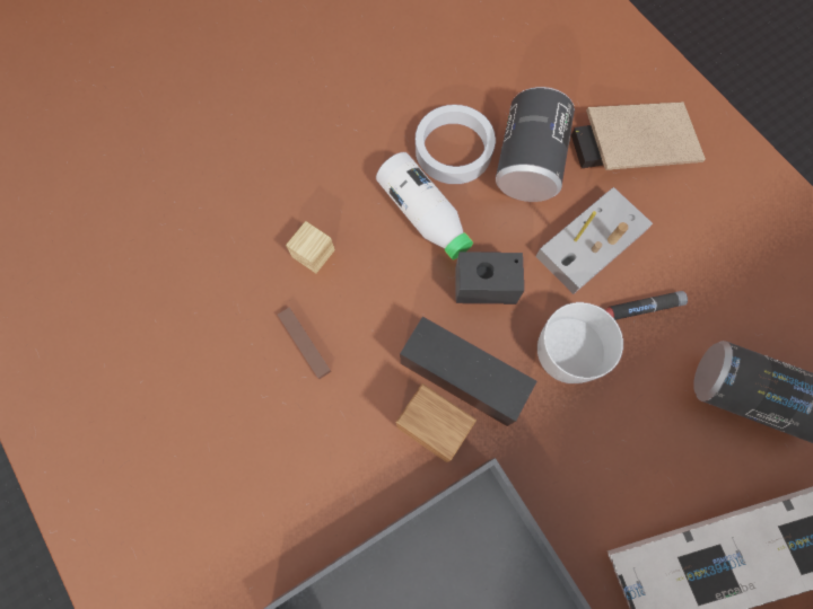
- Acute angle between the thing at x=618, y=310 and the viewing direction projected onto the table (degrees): 78 degrees
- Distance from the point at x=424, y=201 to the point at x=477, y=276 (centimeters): 10.5 cm
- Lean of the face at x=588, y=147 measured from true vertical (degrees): 90 degrees
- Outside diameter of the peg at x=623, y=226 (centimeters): 1.1 cm
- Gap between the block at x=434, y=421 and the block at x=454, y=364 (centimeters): 1.6 cm
